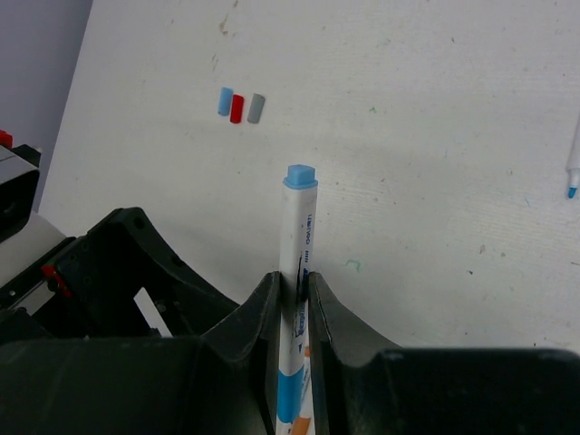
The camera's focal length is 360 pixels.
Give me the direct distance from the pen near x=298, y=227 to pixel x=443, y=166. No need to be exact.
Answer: 22 cm
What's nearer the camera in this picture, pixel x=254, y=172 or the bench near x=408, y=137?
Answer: the bench near x=408, y=137
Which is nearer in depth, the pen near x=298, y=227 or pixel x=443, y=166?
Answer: the pen near x=298, y=227
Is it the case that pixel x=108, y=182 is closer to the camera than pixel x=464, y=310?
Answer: no
